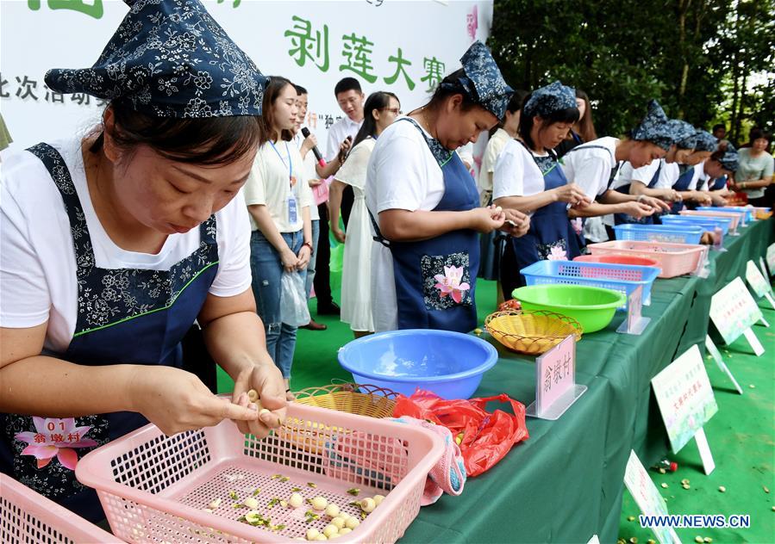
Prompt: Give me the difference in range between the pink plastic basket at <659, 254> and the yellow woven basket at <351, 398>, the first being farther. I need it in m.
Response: 1.17 m.

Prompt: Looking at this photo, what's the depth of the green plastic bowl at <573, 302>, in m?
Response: 2.12 m.

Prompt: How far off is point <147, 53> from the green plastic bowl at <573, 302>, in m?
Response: 1.38 m.

